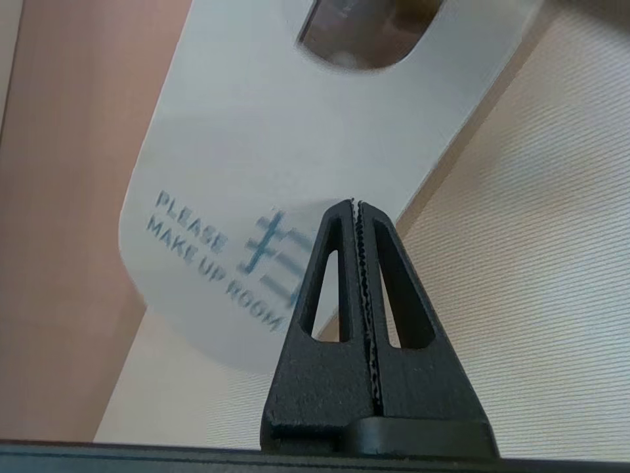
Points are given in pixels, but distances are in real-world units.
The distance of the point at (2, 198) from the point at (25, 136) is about 0.098 meters.
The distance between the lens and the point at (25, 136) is 0.451 meters.
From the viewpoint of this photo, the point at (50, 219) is 0.426 meters away.
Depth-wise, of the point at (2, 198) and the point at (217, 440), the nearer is the point at (217, 440).
